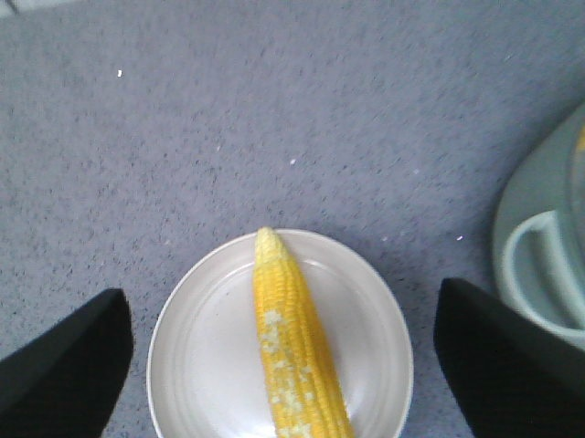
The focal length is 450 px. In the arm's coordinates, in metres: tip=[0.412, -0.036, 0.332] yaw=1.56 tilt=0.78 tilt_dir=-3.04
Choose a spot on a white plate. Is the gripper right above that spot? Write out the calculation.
White plate: at (204, 373)
Going straight down, the gripper lands at: (307, 360)
Gap right in the picture ≈ -0.080 m
Gap up in the picture ≈ -0.007 m
Picture right, in the arm's axes = (cos(yaw), sin(yaw)) = (cos(1.56), sin(1.56)) = (0.011, 1.000)
Picture up, in the arm's axes = (-sin(yaw), cos(yaw)) = (-1.000, 0.011)
Move = gap right × picture right + gap up × picture up = -0.080 × (0.011, 1.000) + (-0.007) × (-1.000, 0.011) = (0.006, -0.080) m
Goal = tip + move = (0.412, -0.036) + (0.006, -0.080) = (0.418, -0.116) m
Length of the move = √(0.006² + (-0.080)²) = 0.080 m
Lined up (within 0.02 m)? 0.080 ≥ 0.02, so no
